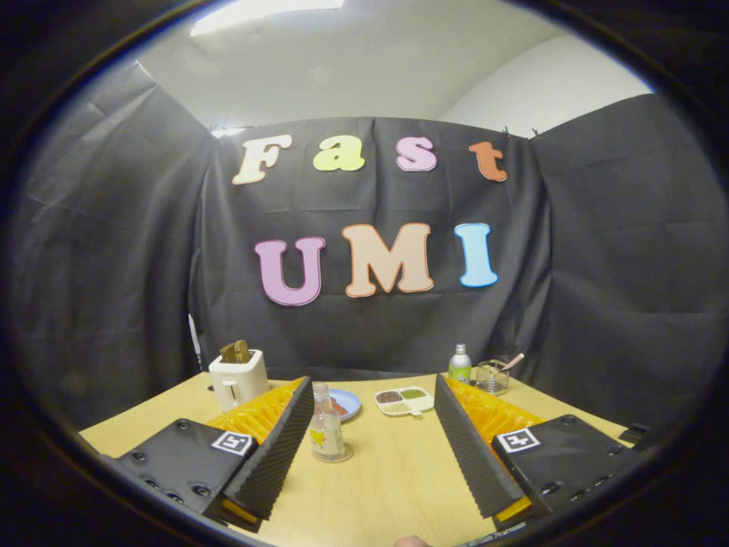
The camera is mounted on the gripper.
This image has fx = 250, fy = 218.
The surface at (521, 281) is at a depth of 94 cm.
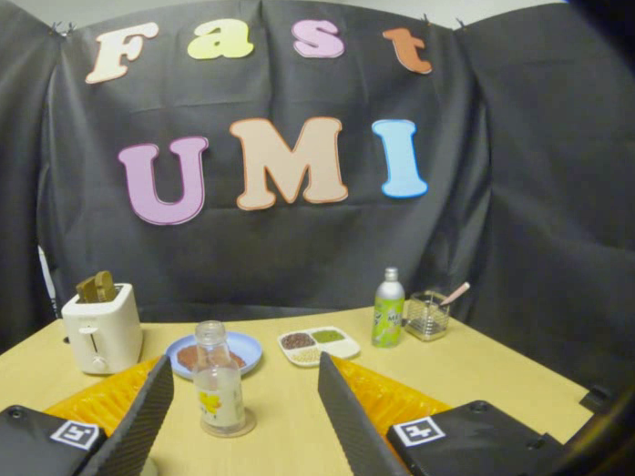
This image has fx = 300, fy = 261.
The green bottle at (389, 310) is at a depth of 58 cm.
